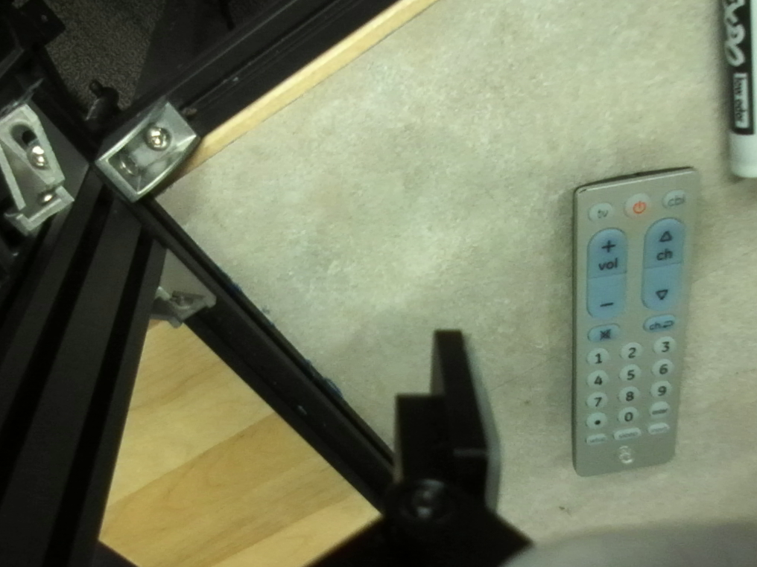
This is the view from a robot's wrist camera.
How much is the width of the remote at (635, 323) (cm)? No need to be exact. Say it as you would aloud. five centimetres
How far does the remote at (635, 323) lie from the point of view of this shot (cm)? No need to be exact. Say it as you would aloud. thirty-three centimetres
